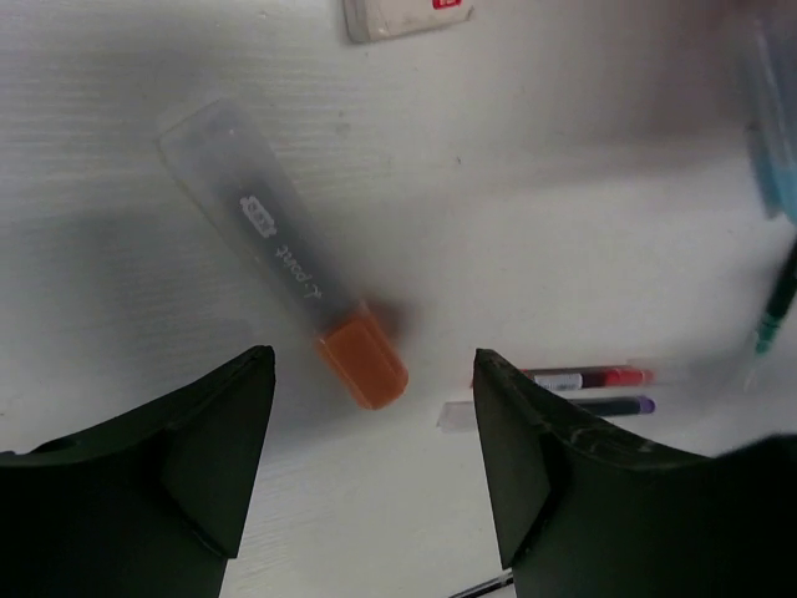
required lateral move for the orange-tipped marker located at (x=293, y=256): left
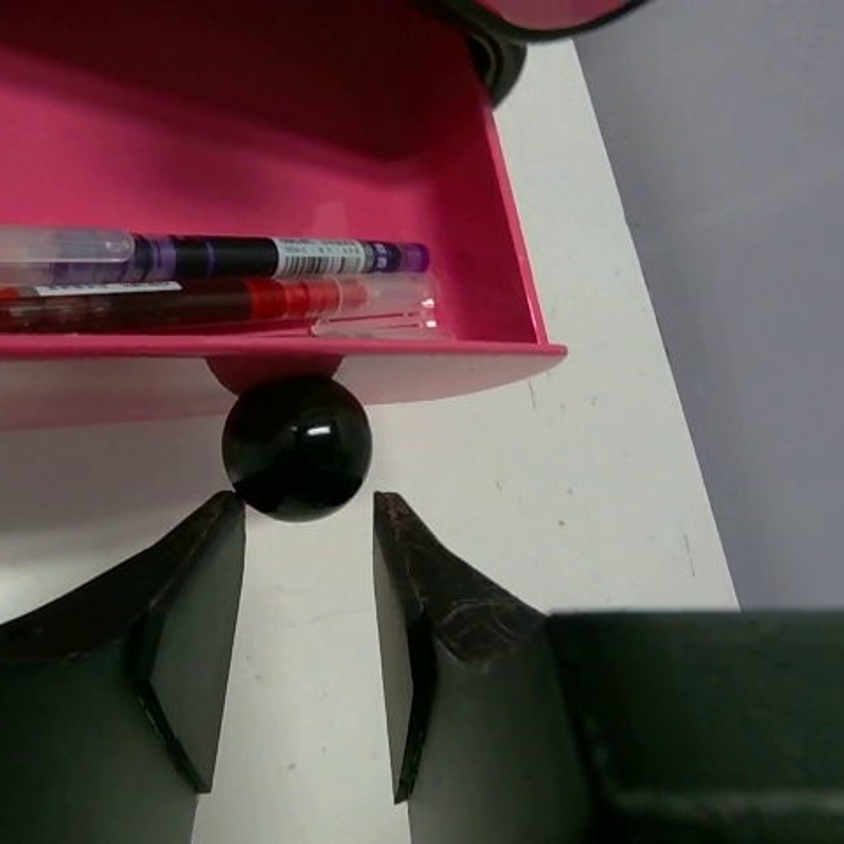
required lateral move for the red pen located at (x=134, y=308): left
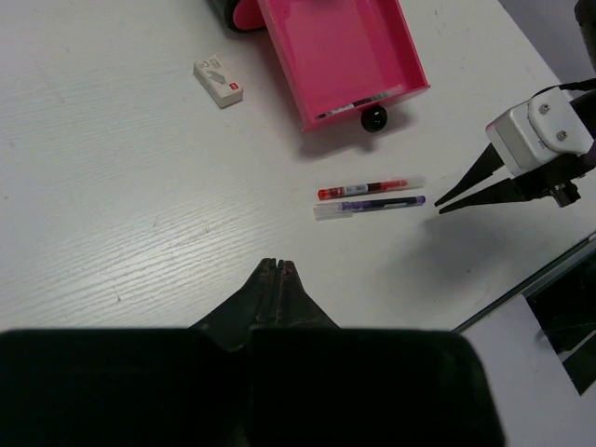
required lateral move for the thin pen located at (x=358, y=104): right
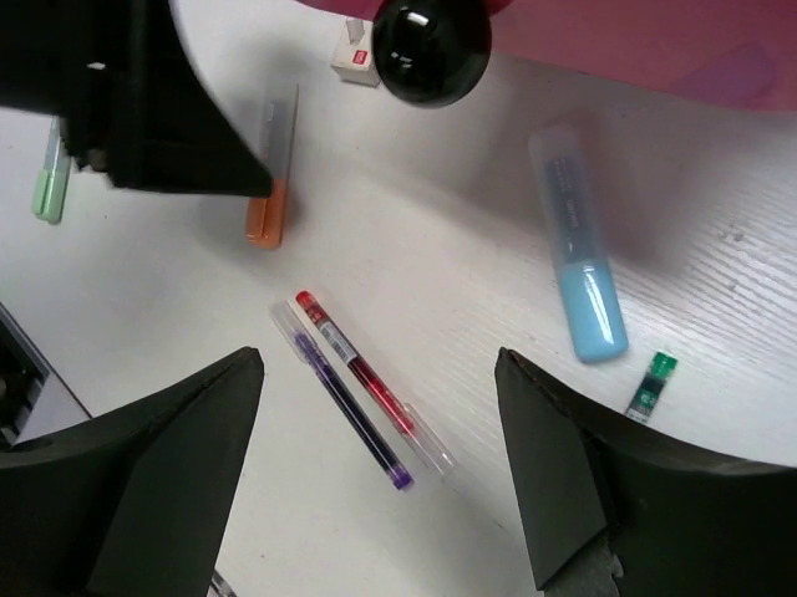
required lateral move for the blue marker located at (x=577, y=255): right
